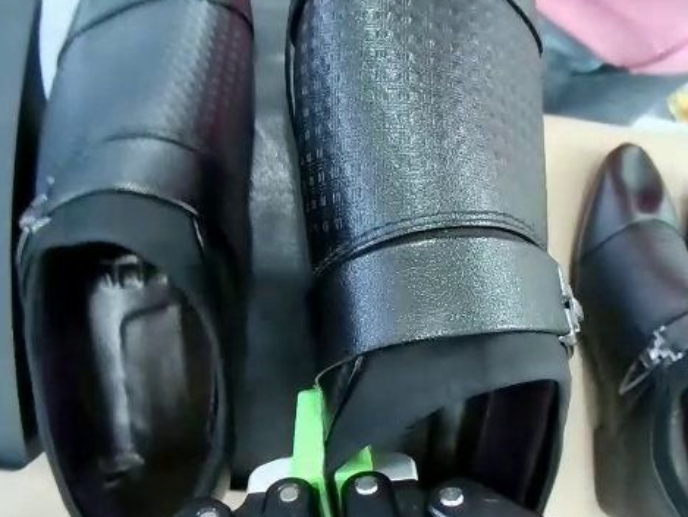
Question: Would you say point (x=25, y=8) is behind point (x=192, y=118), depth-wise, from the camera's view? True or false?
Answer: True.

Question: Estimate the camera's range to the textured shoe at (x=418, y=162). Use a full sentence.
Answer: Looking through the camera, the textured shoe at (x=418, y=162) is about 4.3 inches away.

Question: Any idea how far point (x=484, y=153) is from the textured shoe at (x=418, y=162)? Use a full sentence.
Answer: A string stretched from point (x=484, y=153) to the textured shoe at (x=418, y=162) would measure 0.6 inches.

